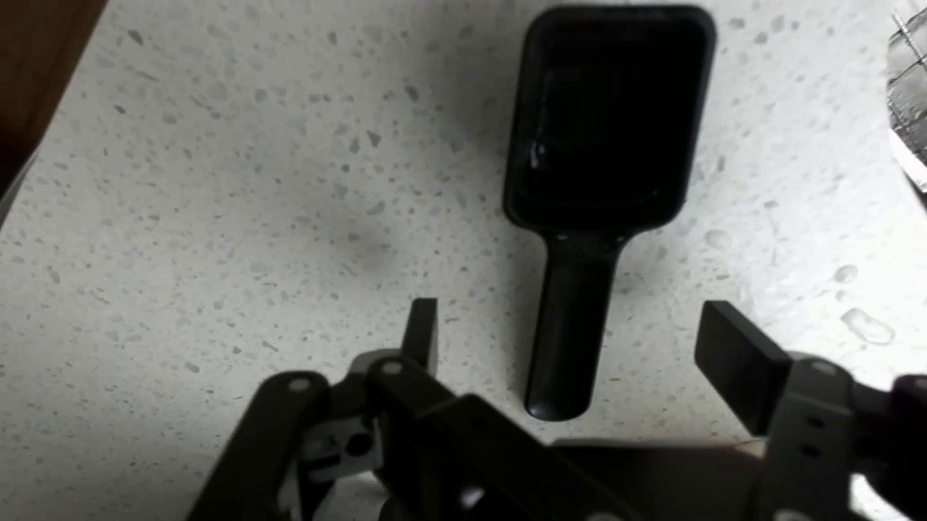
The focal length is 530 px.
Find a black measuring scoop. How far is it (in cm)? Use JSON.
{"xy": [616, 60], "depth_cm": 11.3}
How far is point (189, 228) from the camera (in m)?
0.164
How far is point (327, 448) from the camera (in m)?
0.111
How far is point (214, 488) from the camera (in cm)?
8.3
